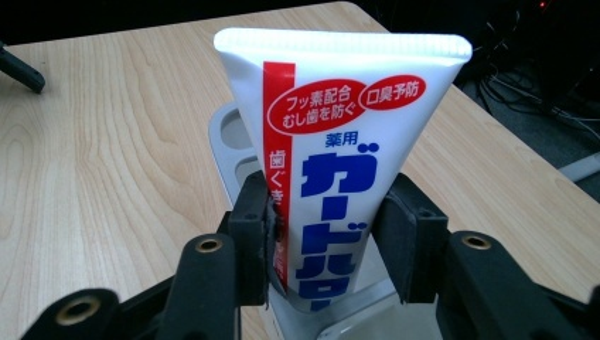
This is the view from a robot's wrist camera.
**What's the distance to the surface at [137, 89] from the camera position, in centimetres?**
The depth is 33.3 cm.

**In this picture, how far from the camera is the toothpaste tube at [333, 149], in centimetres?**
Looks like 7.1 cm.

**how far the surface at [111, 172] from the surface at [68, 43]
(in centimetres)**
About 22.6 cm apart.

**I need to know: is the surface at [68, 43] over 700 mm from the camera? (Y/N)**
N

